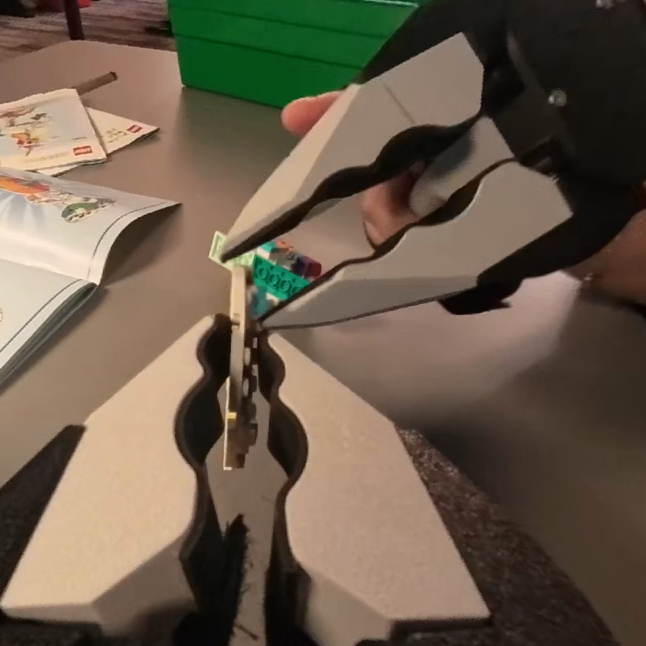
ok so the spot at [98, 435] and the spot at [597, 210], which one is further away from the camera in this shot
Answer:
spot at [597, 210]
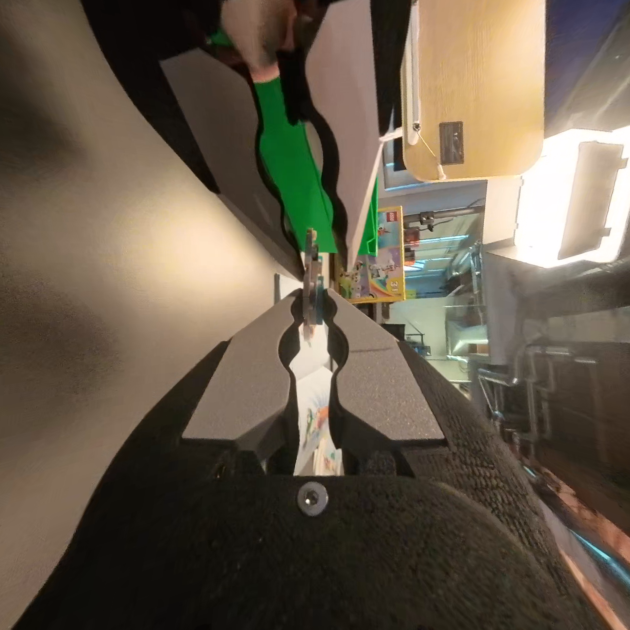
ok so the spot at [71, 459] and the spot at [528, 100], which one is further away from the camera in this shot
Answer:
spot at [528, 100]
